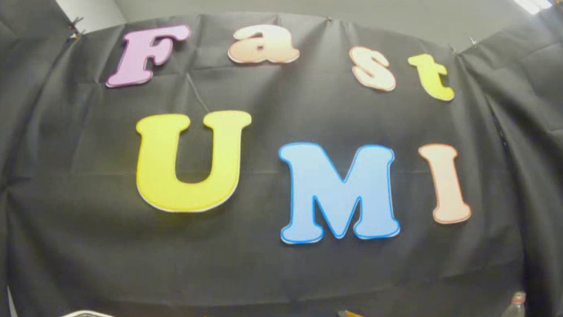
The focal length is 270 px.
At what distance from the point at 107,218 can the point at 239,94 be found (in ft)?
1.954

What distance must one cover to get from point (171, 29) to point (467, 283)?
5.276 ft

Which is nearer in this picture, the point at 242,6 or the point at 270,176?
the point at 270,176

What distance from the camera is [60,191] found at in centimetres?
60.0

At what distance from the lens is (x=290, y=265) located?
0.631 metres

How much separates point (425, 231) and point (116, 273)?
933 millimetres

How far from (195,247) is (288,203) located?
285 millimetres

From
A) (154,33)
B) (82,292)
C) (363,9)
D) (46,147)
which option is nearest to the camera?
(82,292)

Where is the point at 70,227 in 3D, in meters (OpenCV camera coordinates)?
(-0.630, 0.204, 0.567)

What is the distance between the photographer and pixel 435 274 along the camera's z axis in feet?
2.085

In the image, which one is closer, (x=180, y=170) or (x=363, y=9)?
(x=180, y=170)

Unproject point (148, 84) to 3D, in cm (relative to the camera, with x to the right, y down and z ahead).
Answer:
(-46.1, -31.7, 81.3)

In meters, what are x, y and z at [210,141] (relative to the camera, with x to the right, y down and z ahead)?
(-0.207, -0.060, 0.749)

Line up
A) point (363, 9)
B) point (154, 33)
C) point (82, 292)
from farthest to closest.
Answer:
1. point (363, 9)
2. point (154, 33)
3. point (82, 292)

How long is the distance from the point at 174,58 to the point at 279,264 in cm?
89.6

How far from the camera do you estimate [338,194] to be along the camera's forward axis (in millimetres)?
726

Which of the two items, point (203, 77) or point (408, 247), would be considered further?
point (203, 77)

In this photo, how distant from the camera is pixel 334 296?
0.601 metres

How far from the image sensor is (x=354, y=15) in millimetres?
2003

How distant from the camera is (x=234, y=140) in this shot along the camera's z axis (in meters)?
0.749

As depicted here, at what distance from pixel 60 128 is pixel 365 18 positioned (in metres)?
2.405

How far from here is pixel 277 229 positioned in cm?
66.7

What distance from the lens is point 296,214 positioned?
0.689 meters
